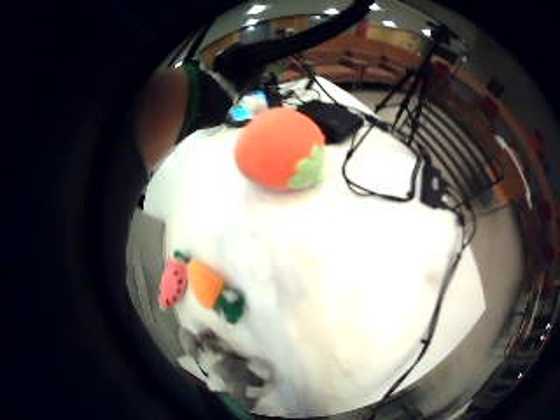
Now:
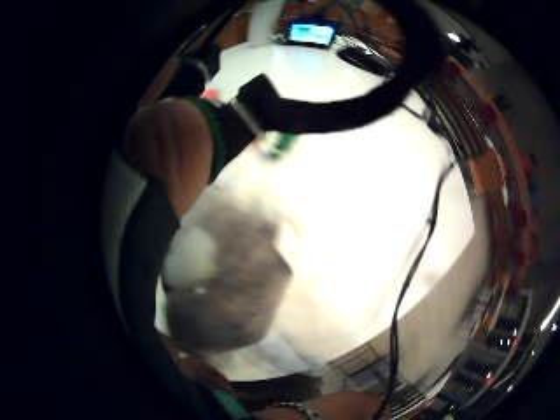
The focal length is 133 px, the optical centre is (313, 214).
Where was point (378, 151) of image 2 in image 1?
[314, 308]
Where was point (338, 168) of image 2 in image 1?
[269, 330]
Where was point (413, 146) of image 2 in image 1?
[377, 275]
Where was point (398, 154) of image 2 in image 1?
[343, 303]
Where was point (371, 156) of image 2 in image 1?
[303, 316]
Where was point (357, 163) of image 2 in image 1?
[287, 325]
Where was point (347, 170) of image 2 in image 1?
[277, 331]
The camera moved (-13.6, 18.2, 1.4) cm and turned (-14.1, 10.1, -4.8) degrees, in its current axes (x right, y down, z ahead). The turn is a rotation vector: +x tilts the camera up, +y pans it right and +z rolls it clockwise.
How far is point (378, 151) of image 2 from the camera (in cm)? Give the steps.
Same point in image 1: (314, 308)
Lens distortion: too large to triangulate
Depth ≈ 17.1 cm
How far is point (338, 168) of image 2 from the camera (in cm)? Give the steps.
Same point in image 1: (269, 330)
Lens distortion: too large to triangulate
Depth ≈ 15.5 cm
